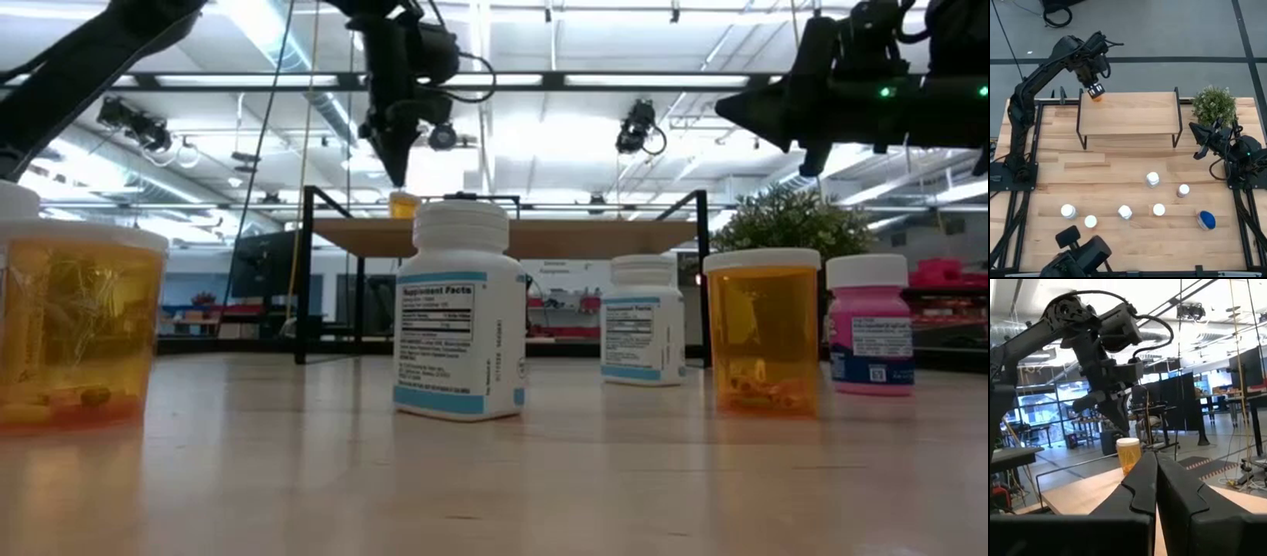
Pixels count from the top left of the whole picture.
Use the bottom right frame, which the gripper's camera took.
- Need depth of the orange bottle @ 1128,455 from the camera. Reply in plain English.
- The distance from the camera to the orange bottle @ 1128,455 is 484 mm.
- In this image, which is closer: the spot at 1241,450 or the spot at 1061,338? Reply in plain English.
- Of the spot at 1241,450 and the spot at 1061,338, the camera is closer to the spot at 1061,338.
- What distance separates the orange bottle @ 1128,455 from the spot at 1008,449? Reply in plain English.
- A straight line from the orange bottle @ 1128,455 to the spot at 1008,449 would be 1117 mm long.
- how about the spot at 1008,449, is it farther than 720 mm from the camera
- Yes.
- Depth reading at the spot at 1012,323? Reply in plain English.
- Relative to the camera, the spot at 1012,323 sits at a depth of 3800 mm.
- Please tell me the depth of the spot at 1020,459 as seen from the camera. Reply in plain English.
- The z-distance from the camera to the spot at 1020,459 is 1196 mm.
